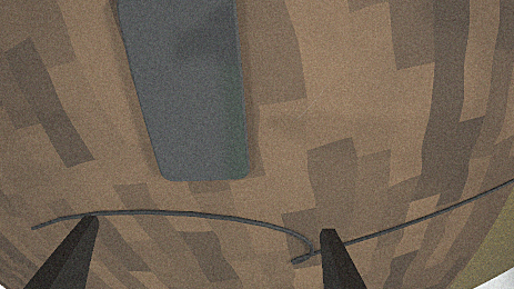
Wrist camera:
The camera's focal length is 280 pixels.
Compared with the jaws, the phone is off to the left.
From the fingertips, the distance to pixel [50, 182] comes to 21.4 centimeters.
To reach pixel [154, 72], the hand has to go left.
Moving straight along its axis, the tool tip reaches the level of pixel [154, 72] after 9.1 centimeters.
